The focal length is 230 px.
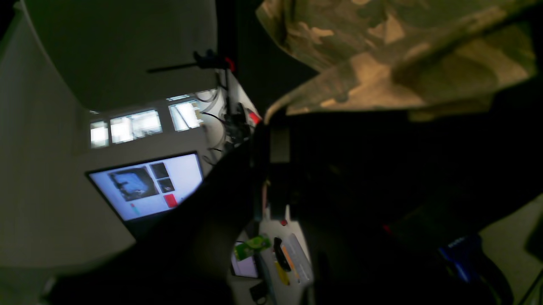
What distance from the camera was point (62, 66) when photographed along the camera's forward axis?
0.659 meters

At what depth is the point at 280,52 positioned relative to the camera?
15.06 inches

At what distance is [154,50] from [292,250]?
74.3 centimetres

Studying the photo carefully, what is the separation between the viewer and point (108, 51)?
27.00 inches

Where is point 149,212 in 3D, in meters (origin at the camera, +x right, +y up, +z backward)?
(-0.625, -0.285, -1.129)

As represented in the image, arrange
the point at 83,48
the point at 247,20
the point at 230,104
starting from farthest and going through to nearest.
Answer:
the point at 230,104
the point at 83,48
the point at 247,20

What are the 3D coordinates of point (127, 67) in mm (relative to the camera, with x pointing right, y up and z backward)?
(-479, 282, -735)

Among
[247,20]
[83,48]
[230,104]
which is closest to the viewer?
[247,20]

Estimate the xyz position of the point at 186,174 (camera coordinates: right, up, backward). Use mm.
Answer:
(-418, -92, -1078)

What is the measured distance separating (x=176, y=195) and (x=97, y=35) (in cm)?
71.7

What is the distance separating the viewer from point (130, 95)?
0.805 m

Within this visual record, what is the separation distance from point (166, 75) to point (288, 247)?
27.52 inches

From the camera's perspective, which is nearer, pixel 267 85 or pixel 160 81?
pixel 267 85

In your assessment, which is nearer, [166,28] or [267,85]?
[267,85]

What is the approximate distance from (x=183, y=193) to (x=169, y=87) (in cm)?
52.7

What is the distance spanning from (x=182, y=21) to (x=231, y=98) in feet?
0.916

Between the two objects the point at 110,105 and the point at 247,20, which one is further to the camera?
the point at 110,105

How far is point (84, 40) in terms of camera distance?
25.23 inches

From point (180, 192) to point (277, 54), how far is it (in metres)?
0.925

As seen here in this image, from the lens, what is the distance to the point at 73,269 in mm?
1805

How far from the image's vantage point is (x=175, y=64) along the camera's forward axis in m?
0.789

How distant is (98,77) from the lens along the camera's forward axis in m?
0.720

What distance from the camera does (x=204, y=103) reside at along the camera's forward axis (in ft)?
3.818
